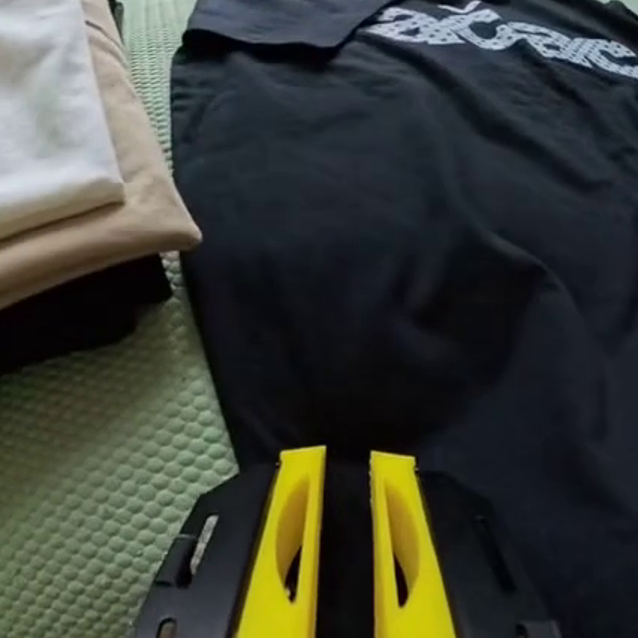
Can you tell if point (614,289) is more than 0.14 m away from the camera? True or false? true
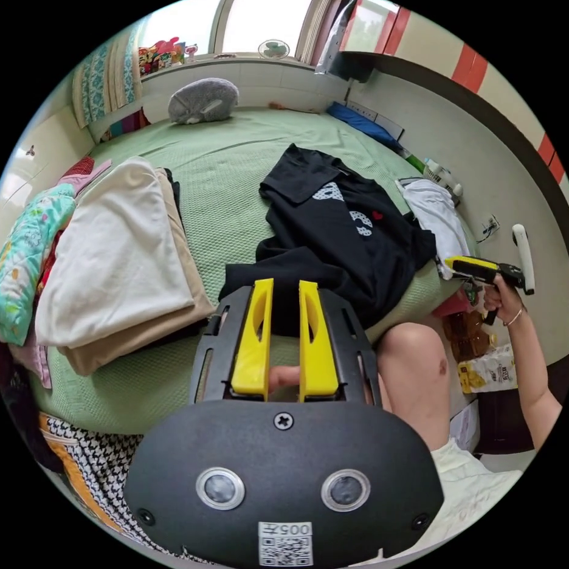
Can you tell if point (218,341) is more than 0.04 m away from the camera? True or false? true
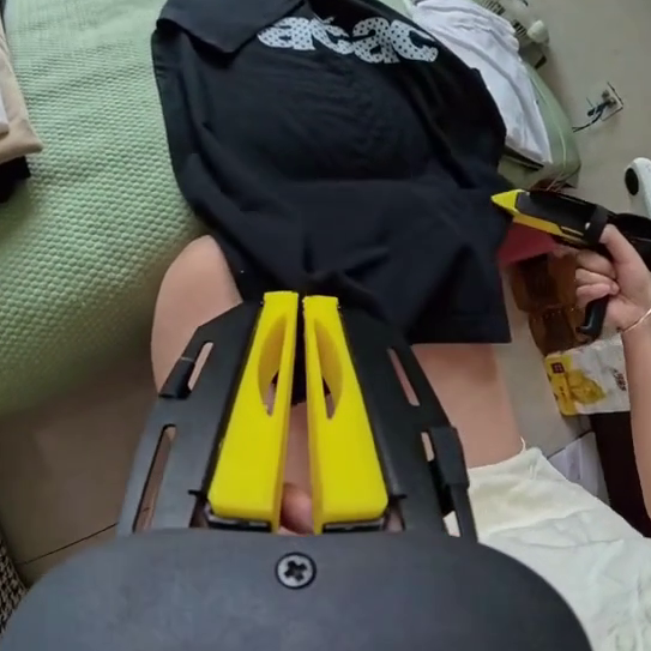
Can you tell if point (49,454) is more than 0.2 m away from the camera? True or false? true
